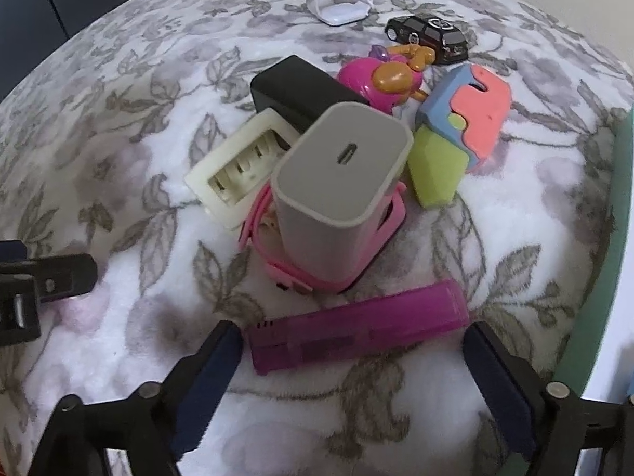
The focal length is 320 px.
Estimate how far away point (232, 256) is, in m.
0.13
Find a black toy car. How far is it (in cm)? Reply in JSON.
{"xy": [427, 31], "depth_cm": 18.7}
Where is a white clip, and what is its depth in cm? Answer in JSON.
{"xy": [342, 0], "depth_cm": 26.5}
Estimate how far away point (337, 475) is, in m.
0.09
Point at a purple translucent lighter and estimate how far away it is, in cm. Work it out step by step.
Pixel: (360, 333)
Endpoints: (351, 303), (363, 356)
Size in the image = √((363 - 351)² + (356 - 303)²) = 54 px
Actual size ≈ 2.0 cm
Distance from the camera = focal length × actual size / size in the image = 320 × 2.0 / 54 = 11.9 cm
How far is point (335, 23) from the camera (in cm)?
22.8
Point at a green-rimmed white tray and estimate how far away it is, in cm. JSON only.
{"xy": [604, 265], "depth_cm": 10.8}
